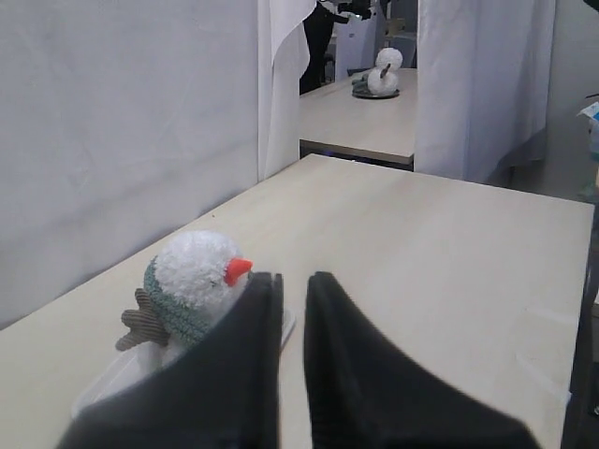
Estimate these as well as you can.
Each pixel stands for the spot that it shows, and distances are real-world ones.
Query: Tell me the distance between pixel (162, 28) and pixel (354, 224).
Result: about 0.511 metres
Query: Tell me the distance between pixel (589, 43) and pixel (594, 340).
Result: about 1.894 metres
Query: Tell me the distance between pixel (211, 158) and pixel (87, 226).
Result: about 0.312 metres
Query: Checking: how far is pixel (589, 43) from my camera right now?
Result: about 2.048 metres
Query: Estimate the camera's range to pixel (162, 28).
Result: about 0.813 metres
Query: checking depth order, pixel (332, 50) or pixel (211, 158) nearer the camera?
Result: pixel (211, 158)
